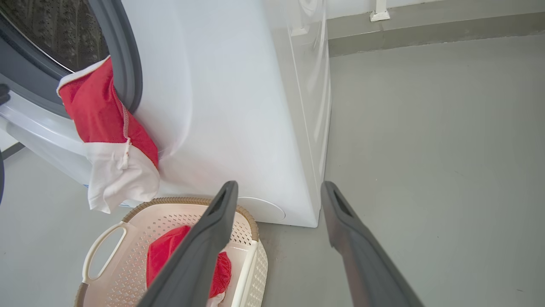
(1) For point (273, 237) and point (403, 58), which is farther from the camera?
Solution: Point (403, 58), I'd say.
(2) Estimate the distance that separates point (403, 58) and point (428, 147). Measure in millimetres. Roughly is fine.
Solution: They're about 443 mm apart.
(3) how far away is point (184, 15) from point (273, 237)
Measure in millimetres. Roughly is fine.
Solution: Just about 421 mm.
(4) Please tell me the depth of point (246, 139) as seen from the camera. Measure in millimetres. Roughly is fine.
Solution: The depth is 261 mm.
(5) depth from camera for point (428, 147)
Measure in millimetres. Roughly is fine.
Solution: 497 mm.
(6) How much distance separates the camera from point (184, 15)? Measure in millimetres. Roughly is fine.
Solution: Around 161 mm.
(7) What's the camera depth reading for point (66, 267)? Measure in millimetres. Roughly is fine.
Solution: It's 557 mm away.
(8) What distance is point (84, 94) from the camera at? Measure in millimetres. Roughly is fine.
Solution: Point (84, 94) sits about 278 mm away.
